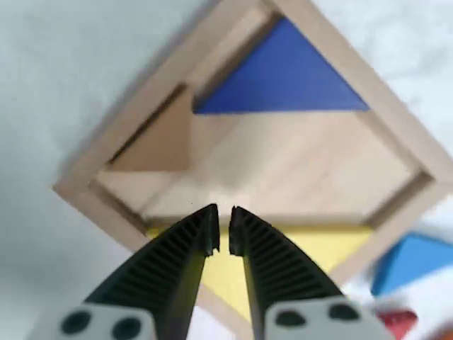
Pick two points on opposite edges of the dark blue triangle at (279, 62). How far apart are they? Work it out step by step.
Physical size ≈ 3.3 cm
Opposite edges: (279, 18), (281, 111)
Size in the image = √((281 - 279)² + (111 - 18)²) = 93 px
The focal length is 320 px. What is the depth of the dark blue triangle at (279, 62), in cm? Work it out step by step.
Depth = focal length · physical size / size in the image = 320 · 3.3 / 93 = 11.4 cm
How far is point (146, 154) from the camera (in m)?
0.127
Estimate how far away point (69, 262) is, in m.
0.141
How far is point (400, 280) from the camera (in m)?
0.145
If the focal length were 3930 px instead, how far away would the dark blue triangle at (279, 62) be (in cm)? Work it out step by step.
Depth = focal length · physical size / size in the image = 3930 · 3.3 / 93 = 139.5 cm
